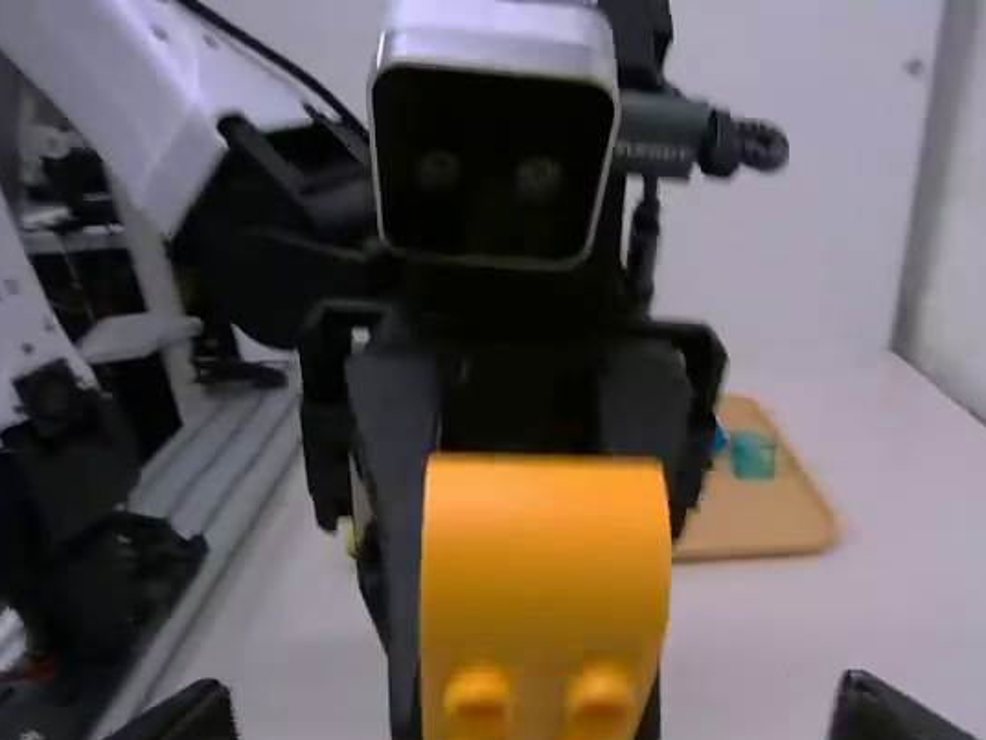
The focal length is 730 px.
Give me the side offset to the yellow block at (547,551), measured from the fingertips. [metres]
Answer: right by 0.002
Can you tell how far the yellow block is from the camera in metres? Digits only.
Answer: 0.093
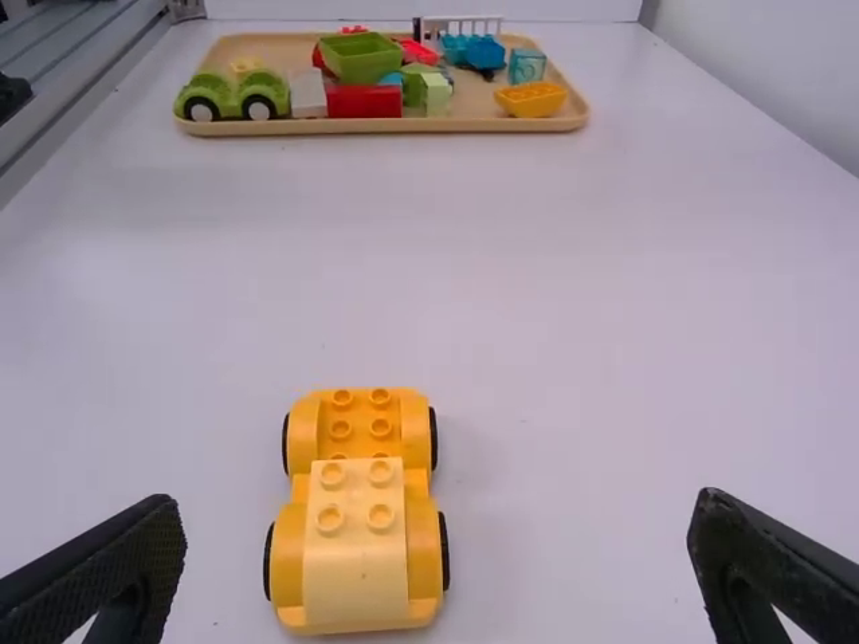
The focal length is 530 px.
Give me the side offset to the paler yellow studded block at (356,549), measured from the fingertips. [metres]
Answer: left by 0.024
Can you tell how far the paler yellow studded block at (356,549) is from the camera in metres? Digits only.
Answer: 0.163
